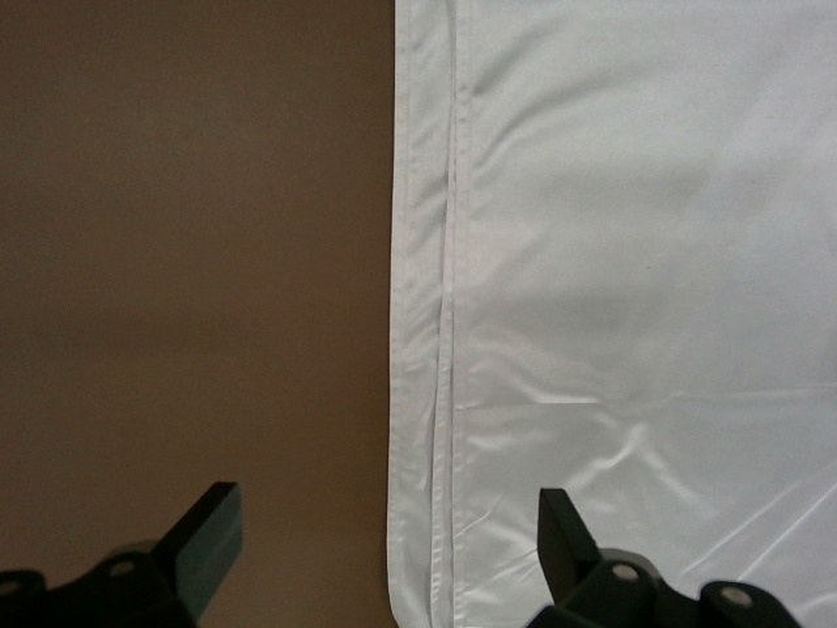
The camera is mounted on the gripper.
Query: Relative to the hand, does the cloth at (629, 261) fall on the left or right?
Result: Right
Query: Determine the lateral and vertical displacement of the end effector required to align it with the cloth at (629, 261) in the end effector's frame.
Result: Right: 7.1in / up: 3.5in
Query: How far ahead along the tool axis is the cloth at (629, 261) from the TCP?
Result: About 10.2in
